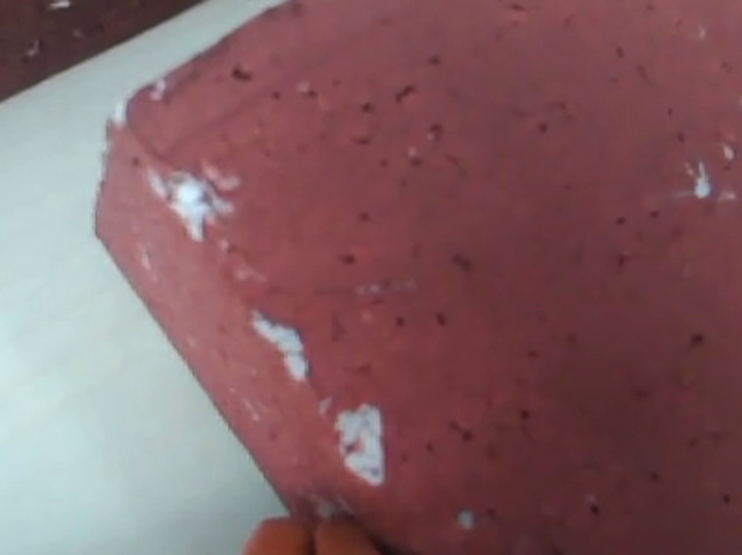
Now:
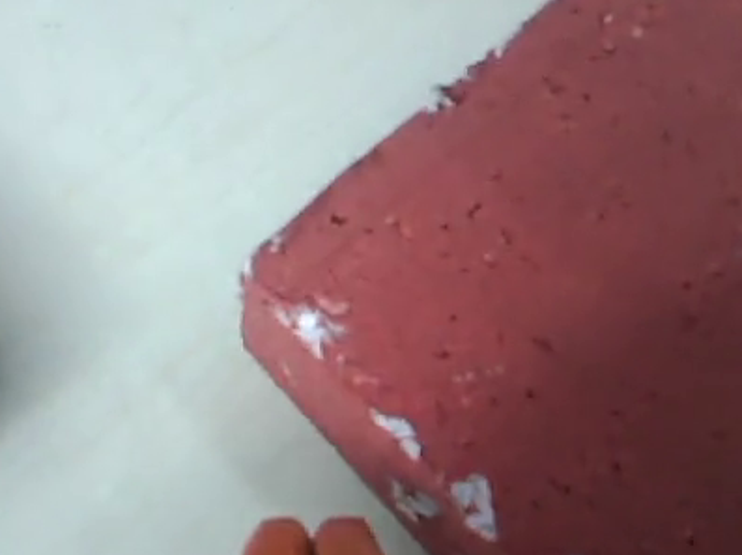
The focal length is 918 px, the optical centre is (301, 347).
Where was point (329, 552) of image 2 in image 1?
on the gripper
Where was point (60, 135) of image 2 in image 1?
out of view
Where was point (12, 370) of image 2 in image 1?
out of view
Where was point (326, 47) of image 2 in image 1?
out of view
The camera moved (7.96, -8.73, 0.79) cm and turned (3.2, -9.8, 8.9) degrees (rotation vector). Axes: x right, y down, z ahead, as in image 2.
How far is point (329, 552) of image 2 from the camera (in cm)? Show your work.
Same point in image 1: it moves with the camera, so can't triangulate
Depth by eye: about 10.4 cm
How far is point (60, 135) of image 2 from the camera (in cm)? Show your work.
Same point in image 1: out of view, so can't triangulate
Depth by eye: about 18.3 cm
